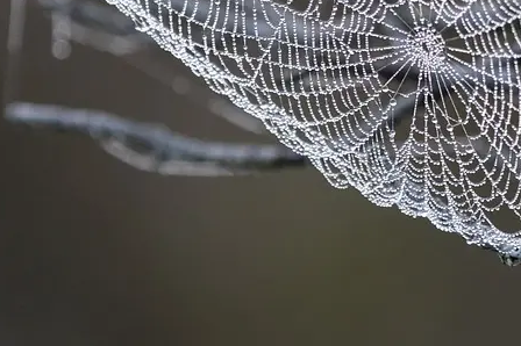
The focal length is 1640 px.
Prompt: Camera distance of the spiral web thread at (461, 67)?
A) 40.7 cm
B) 59.1 cm
Response: B

